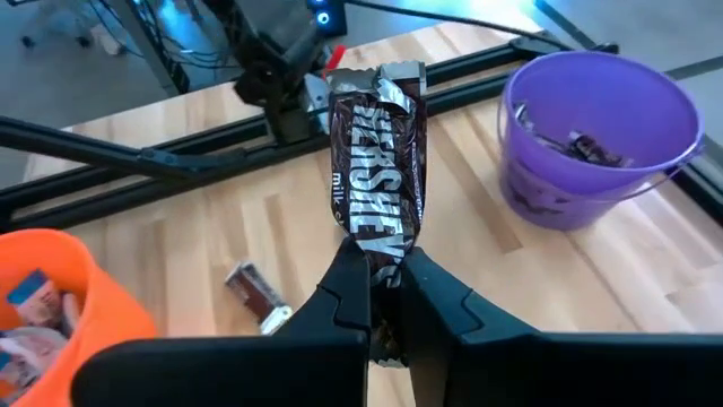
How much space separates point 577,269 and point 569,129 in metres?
0.148

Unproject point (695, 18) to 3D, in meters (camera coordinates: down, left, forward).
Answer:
(-0.950, -1.742, 1.898)

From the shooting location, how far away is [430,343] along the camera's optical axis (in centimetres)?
7.0

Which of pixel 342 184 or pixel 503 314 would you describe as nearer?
pixel 503 314

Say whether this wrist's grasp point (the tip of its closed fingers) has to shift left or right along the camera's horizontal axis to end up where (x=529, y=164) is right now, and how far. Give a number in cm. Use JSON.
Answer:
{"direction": "right", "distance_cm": 13.3}

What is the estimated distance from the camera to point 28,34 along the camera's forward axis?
2433 millimetres

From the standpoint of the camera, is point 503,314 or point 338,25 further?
point 338,25

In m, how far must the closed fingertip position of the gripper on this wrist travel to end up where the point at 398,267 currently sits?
0.014

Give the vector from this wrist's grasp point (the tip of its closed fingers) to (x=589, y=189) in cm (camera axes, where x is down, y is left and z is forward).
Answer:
(-2.9, -17.1, 18.0)

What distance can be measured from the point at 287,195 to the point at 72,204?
0.250 m

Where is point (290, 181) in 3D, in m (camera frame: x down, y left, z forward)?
(-0.025, 0.081, 0.438)

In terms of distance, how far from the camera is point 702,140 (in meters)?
0.276

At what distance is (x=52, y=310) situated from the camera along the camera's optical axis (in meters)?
0.315

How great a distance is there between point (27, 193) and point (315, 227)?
357 mm

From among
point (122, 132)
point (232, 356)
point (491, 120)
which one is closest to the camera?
point (232, 356)

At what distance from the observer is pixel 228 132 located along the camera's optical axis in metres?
0.471

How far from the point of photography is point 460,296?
2.84 inches

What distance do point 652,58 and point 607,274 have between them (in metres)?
1.997

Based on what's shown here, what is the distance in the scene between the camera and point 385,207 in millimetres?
99

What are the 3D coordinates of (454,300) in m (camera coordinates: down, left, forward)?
(0.019, -0.018, 0.071)

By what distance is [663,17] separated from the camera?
6.334 ft

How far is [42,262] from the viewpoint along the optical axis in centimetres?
30.6

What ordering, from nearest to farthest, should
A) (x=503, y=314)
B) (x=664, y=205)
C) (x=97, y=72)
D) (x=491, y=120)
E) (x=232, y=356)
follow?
1. (x=232, y=356)
2. (x=503, y=314)
3. (x=664, y=205)
4. (x=491, y=120)
5. (x=97, y=72)

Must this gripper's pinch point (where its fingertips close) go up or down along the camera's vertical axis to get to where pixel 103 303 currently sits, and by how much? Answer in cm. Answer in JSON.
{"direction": "down", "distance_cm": 5.4}

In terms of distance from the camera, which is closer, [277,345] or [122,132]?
[277,345]

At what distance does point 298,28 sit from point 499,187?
0.862 ft

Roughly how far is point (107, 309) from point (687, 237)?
1.672 ft
